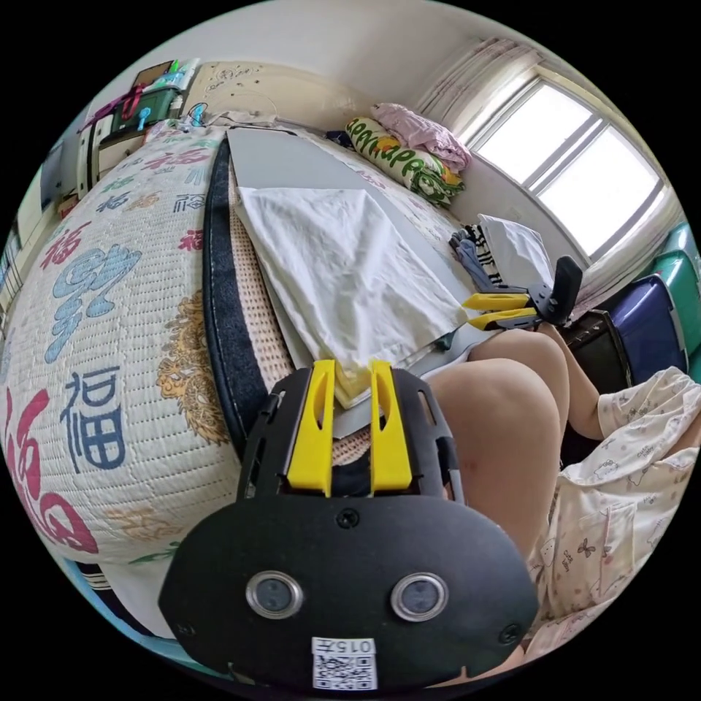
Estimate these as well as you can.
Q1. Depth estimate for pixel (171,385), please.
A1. 7.3 inches

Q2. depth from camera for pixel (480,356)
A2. 15.5 inches

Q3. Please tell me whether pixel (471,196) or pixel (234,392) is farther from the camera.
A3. pixel (471,196)

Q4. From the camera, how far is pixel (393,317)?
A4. 14.7 inches

